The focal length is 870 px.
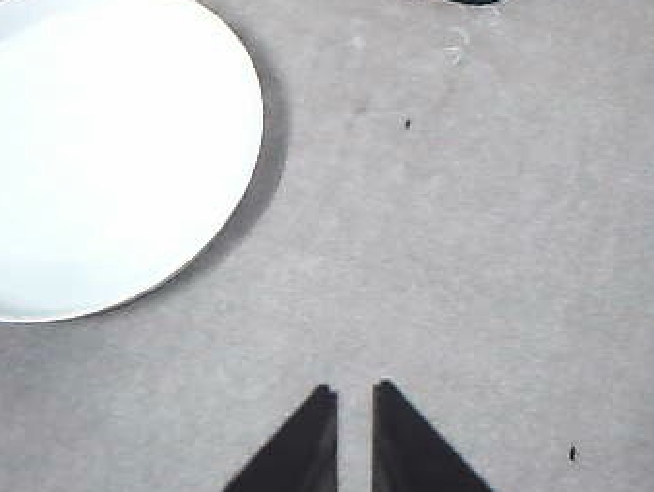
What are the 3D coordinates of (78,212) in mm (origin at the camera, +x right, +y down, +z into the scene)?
(-115, -16, 406)

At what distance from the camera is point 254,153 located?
1.297 feet

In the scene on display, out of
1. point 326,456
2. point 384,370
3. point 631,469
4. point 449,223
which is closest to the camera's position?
point 326,456

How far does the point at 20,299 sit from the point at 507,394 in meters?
0.213

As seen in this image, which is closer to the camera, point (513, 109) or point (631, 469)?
point (631, 469)

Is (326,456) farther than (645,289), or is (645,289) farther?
(645,289)

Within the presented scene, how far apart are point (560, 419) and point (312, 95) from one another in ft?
0.626

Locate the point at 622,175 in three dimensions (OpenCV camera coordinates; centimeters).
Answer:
(13.3, -3.2, 38.8)

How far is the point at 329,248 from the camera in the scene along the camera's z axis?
1.277 ft

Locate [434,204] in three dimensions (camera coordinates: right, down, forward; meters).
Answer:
(0.049, -0.019, 0.393)

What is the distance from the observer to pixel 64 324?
38.7cm

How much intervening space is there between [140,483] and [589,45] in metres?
0.287

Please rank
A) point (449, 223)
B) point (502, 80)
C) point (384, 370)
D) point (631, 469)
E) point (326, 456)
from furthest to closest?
point (502, 80), point (449, 223), point (384, 370), point (631, 469), point (326, 456)

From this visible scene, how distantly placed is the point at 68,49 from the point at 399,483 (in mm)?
400

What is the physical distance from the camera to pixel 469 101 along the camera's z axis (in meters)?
0.414

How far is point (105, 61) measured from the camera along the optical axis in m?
0.442

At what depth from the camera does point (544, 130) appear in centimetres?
40.3

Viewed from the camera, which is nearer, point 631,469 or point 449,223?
point 631,469

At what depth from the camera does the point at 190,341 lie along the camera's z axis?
378 mm

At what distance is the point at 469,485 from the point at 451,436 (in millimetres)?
264

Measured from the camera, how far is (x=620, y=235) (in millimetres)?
377

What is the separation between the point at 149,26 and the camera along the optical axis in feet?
1.458

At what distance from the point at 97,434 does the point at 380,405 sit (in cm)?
27.7
